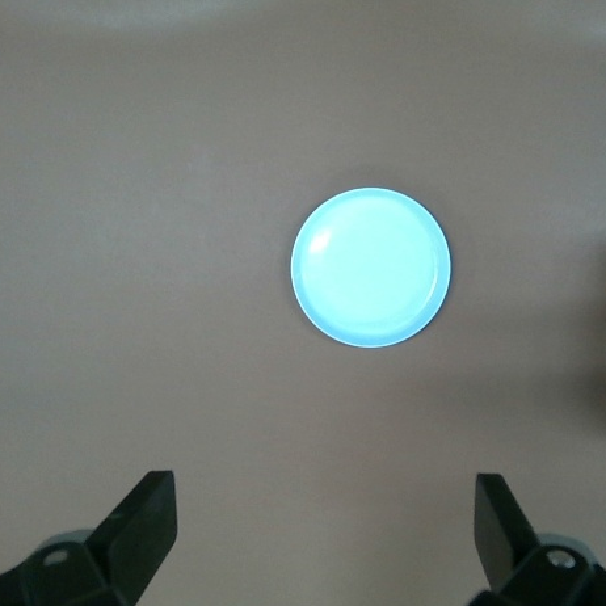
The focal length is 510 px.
Before I do anything, I need to know how wide the light blue plate is. (Unit: cm)
approximately 18.5 cm
Depth reading at the light blue plate? (Unit: cm)
approximately 60.5 cm
